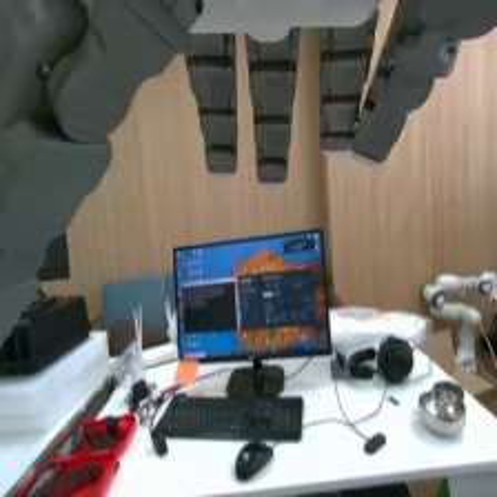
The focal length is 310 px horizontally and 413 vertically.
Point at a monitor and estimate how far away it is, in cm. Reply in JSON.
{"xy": [251, 298], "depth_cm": 106.8}
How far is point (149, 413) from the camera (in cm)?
101.0
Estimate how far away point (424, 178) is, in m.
2.408
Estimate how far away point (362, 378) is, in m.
1.012
